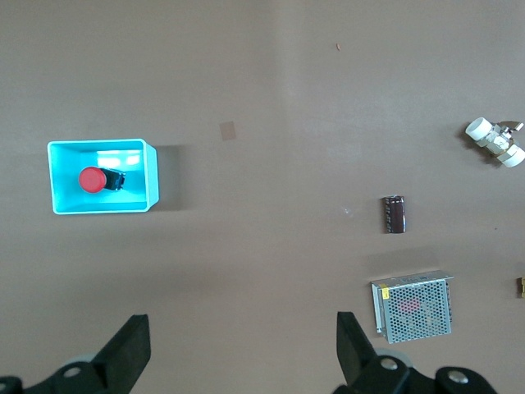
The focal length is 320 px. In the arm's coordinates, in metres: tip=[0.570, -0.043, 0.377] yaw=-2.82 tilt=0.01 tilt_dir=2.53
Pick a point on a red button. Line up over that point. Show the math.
Red button: pixel (92, 180)
Spot straight below the gripper: (258, 214)
Gap right in the image ≈ -0.239 m
Gap up in the image ≈ 0.067 m
Image right, in the arm's axes = (cos(yaw), sin(yaw)) = (cos(-2.82), sin(-2.82)) = (-0.949, -0.316)
Image up, in the arm's axes = (-sin(yaw), cos(yaw)) = (0.316, -0.949)
Move = gap right × image right + gap up × image up = -0.239 × (-0.949, -0.316) + 0.067 × (0.316, -0.949) = (0.248, 0.012) m
New position = tip + move = (0.570, -0.043) + (0.248, 0.012) = (0.818, -0.031) m
Distance to move = √(0.248² + 0.012²) = 0.248 m
Lined up to begin with (within 0.02 m)? 0.248 ≥ 0.02, so no
